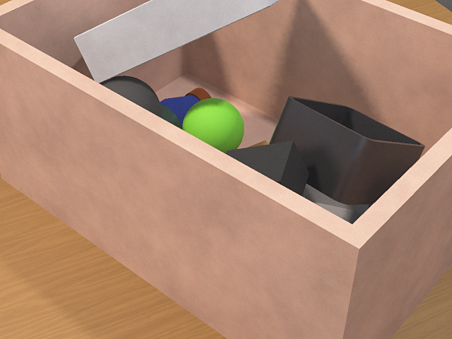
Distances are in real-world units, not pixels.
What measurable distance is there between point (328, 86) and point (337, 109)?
8.4 cm

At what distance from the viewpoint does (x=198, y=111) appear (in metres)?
0.67

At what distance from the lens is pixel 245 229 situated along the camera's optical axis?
1.632 ft

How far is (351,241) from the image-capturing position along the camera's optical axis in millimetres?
436

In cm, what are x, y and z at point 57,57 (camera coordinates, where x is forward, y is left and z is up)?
(69.5, 15.4, 10.2)

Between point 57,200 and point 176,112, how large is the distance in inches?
5.71

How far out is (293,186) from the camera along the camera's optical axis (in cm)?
54.1

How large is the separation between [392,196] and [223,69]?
1.268 feet

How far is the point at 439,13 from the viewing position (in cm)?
97.3

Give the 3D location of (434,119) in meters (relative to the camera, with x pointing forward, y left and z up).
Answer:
(0.662, -0.182, 0.043)

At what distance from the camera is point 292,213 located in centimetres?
45.6

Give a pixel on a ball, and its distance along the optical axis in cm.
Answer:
(215,123), 66.7 cm

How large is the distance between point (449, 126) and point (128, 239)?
291 mm

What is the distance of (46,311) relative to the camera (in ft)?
1.99

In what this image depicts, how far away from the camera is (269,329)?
1.775 feet

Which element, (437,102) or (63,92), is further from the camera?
(437,102)

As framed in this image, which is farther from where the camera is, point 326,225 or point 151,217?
point 151,217

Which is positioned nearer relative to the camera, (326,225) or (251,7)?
(326,225)
